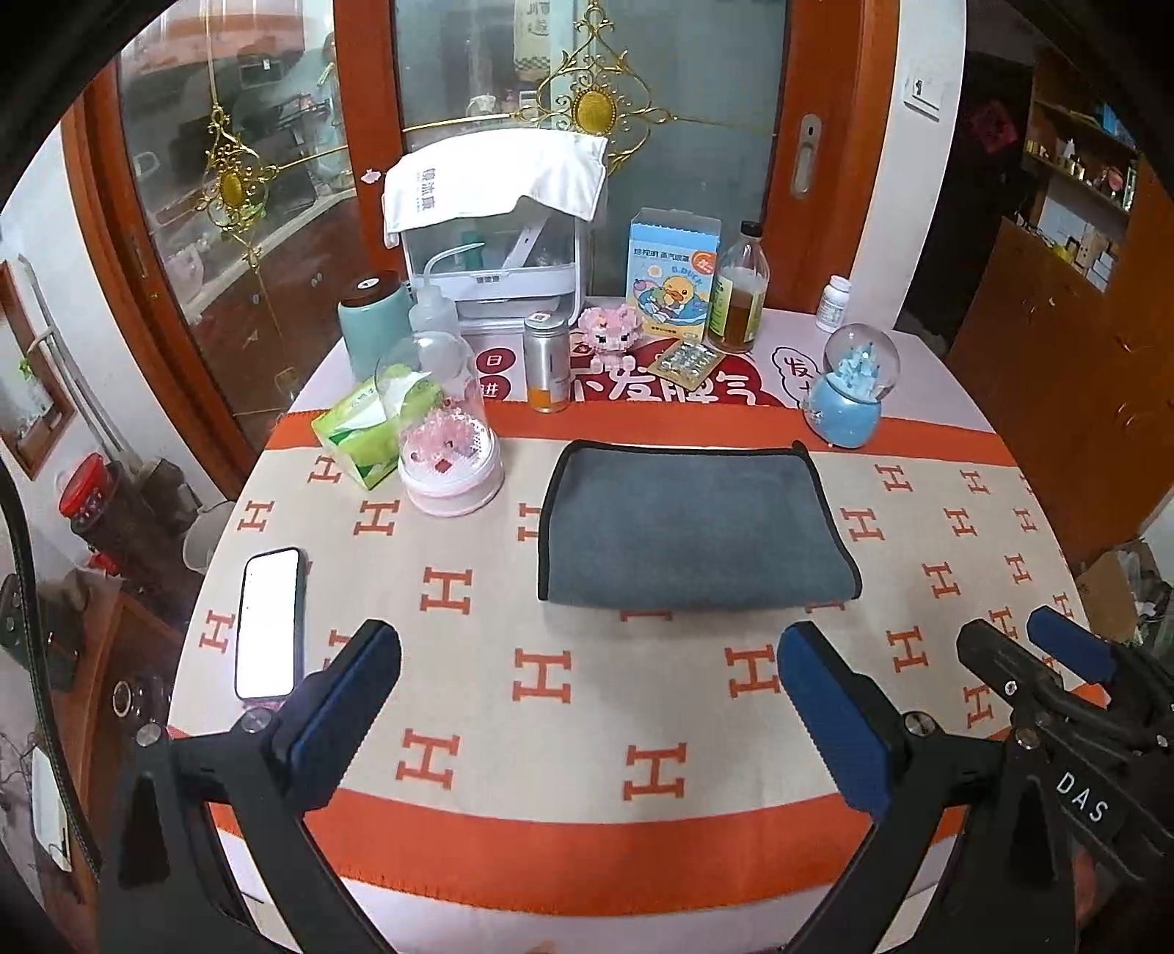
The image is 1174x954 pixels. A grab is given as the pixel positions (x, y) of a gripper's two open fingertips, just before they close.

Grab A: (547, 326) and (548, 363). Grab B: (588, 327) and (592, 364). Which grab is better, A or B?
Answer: A

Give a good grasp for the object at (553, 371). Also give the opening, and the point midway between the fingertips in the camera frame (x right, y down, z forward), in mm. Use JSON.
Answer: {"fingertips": [[514, 347], [578, 343]], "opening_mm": 71, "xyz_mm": [-42, -169, 481]}

